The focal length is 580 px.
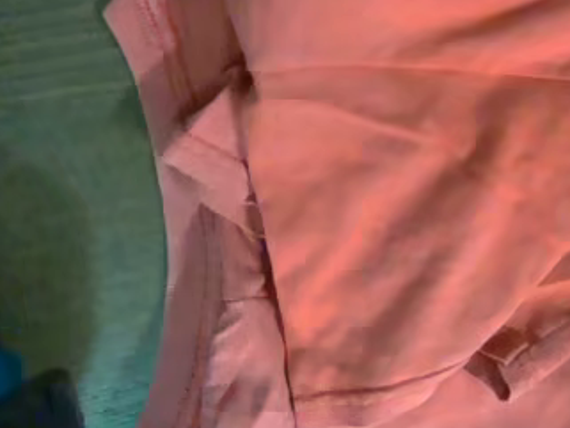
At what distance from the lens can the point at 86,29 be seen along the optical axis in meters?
0.24

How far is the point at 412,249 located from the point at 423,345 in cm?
4.1

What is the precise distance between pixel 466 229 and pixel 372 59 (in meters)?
0.08

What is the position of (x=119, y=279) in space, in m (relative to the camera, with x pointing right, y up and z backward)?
(-0.067, -0.027, -0.253)

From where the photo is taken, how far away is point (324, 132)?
22.1cm

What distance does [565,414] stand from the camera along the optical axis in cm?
25.3

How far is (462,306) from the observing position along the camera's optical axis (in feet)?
0.78

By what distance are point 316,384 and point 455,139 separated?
114 mm

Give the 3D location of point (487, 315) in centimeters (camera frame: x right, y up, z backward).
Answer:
(8.6, -4.3, -23.6)

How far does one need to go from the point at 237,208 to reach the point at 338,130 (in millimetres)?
50

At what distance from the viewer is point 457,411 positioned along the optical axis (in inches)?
10.03

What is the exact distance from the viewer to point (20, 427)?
0.281ft

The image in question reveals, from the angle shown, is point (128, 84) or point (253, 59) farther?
point (128, 84)

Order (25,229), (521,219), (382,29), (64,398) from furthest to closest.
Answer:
(25,229)
(521,219)
(382,29)
(64,398)

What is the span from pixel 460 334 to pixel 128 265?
0.14 metres

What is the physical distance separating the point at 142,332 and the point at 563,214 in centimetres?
18.6

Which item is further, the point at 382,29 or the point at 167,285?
the point at 167,285

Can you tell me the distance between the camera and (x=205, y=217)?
0.799ft

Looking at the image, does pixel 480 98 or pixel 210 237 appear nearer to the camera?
pixel 480 98

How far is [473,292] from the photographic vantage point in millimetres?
236

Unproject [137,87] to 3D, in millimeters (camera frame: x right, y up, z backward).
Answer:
(-58, 51, -239)

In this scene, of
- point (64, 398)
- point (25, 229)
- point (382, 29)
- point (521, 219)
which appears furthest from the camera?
point (25, 229)

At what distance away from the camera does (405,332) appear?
23.6cm
